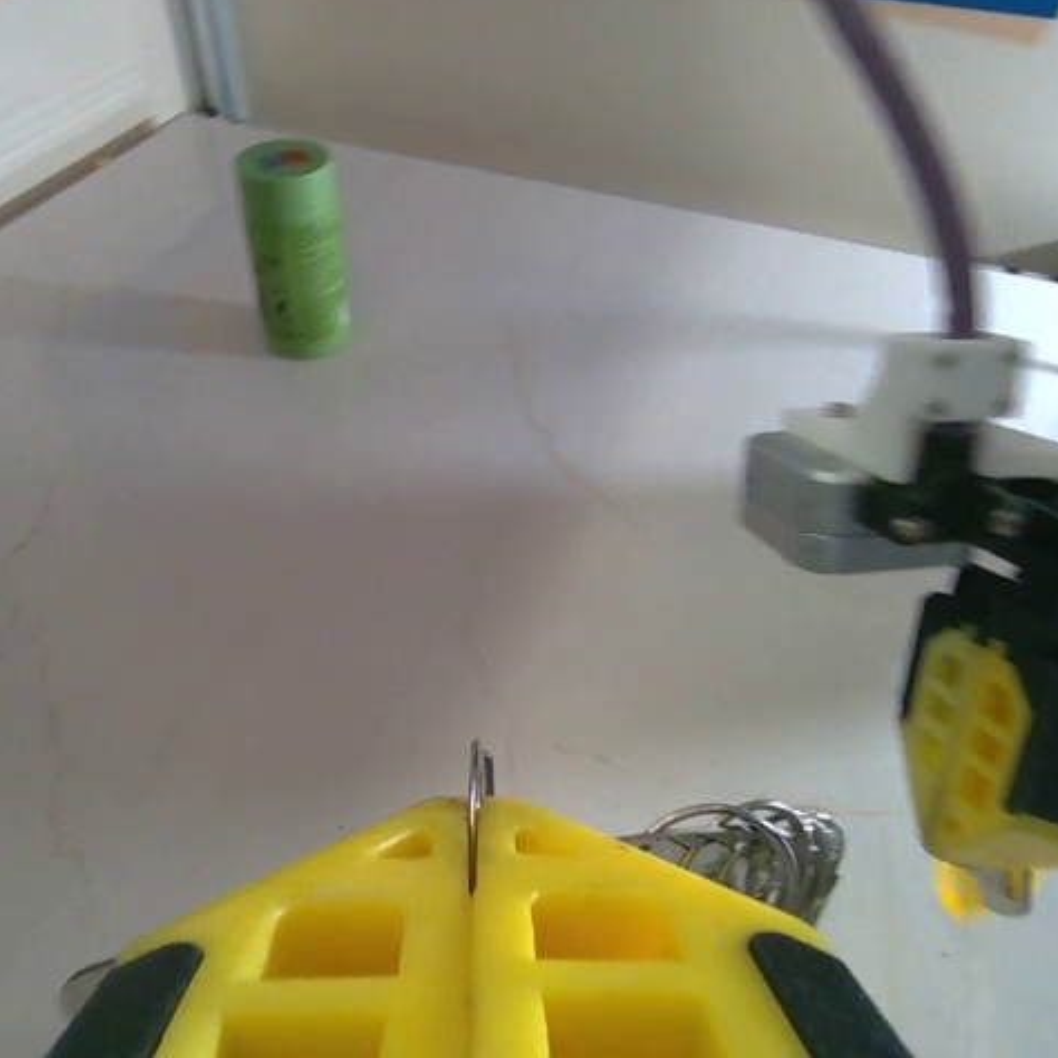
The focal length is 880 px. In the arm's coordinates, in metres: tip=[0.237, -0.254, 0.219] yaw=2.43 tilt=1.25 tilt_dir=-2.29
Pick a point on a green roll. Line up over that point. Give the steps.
Green roll: pixel (284, 175)
Where the gripper would land: below the picture
Gap right in the picture ≈ -0.089 m
Gap up in the picture ≈ 0.382 m
Picture right, in the arm's axes = (cos(yaw), sin(yaw)) = (cos(2.43), sin(2.43)) = (-0.757, 0.653)
Picture up, in the arm's axes = (-sin(yaw), cos(yaw)) = (-0.653, -0.757)
Move = gap right × picture right + gap up × picture up = -0.089 × (-0.757, 0.653) + 0.382 × (-0.653, -0.757) = (-0.182, -0.347) m
Goal = tip + move = (0.237, -0.254) + (-0.182, -0.347) = (0.055, -0.601) m
Length of the move = √((-0.182)² + (-0.347)²) = 0.392 m
Lined up to begin with (within 0.02 m)? 0.392 ≥ 0.02, so no
